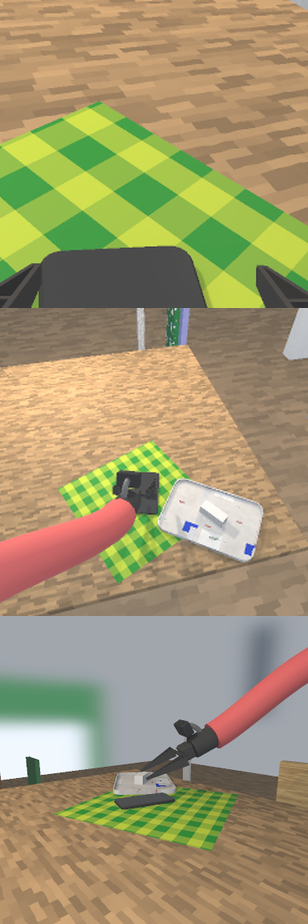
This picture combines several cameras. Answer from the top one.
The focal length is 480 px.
- distance from camera to the point at (194, 181) (centimetres)? Number only.
= 30.3
- Compare the depth of the point at (302, 111) and the point at (126, 273); which is closer to the camera?
= point at (126, 273)
- Which one is closer up, the point at (175, 101) or the point at (23, 126)?
= point at (23, 126)
- the camera and the point at (0, 156) less than 60 centimetres apart?
= yes
